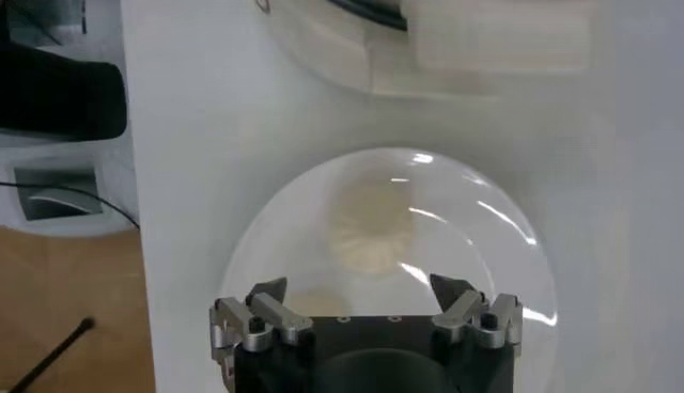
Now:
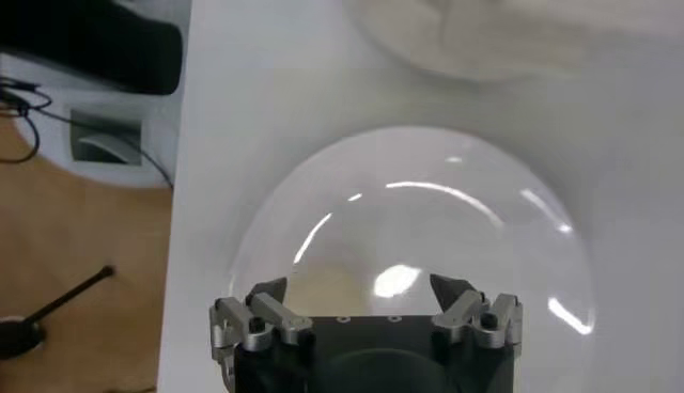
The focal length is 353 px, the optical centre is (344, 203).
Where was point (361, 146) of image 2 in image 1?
[322, 178]
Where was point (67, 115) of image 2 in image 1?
[12, 178]
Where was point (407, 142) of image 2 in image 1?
[365, 166]
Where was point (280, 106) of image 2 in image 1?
[237, 150]
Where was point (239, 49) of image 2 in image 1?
[186, 101]
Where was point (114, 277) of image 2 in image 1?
[95, 328]
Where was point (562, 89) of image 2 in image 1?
[497, 89]
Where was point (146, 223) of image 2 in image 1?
[120, 268]
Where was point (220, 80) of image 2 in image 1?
[173, 134]
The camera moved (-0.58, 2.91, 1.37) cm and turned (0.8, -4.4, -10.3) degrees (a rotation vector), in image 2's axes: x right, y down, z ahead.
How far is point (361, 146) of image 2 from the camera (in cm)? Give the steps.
In image 1: (322, 178)
Lens distortion: small
With the camera's turn undone = (322, 178) rotated by (-0.8, 4.4, 10.3) degrees = (353, 182)
Shift in y = 182 - 146 = 36 px
Pixels from centre = 182 - 203 = -21 px
Depth = (focal length · move down - pixels from centre · move ahead) / shift = (353 · 2.91 - (-21) · 1.37) / 36 = (1027.23 - (-28.77)) / 36 = 1056 / 36 = 29.3 cm
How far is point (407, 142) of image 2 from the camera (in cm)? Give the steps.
In image 1: (365, 166)
Lens distortion: small
With the camera's turn undone = (365, 166) rotated by (-0.8, 4.4, 10.3) degrees = (398, 177)
Shift in y = 177 - 142 = 35 px
Pixels from centre = 177 - 203 = -26 px
Depth = (focal length · move down - pixels from centre · move ahead) / shift = (353 · 2.91 - (-26) · 1.37) / 35 = (1027.23 - (-35.62)) / 35 = 1062.85 / 35 = 30.4 cm
